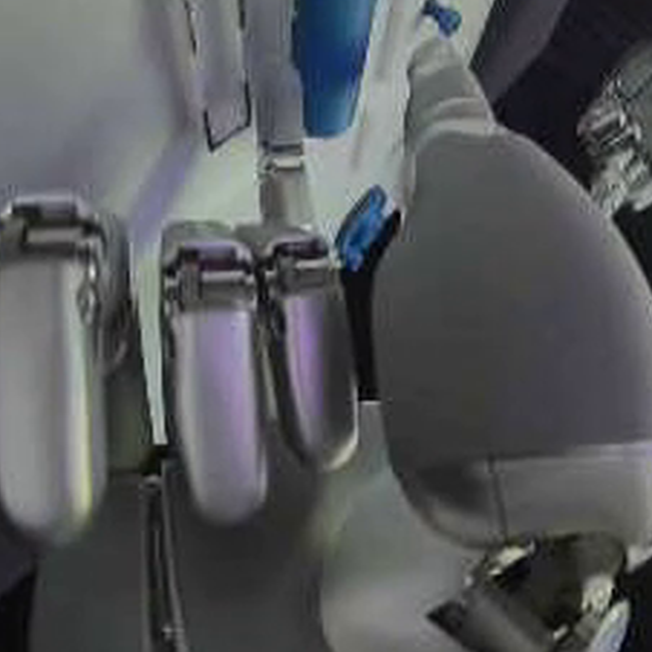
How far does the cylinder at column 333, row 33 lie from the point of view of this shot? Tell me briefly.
That's 0.108 m.
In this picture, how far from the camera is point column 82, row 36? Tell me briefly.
Roughly 0.080 m from the viewpoint.
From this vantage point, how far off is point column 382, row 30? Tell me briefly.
Point column 382, row 30 sits about 0.171 m away.
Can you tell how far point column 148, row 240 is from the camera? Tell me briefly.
Roughly 0.159 m from the viewpoint.
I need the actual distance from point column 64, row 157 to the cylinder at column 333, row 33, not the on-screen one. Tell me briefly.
I get 0.092 m.
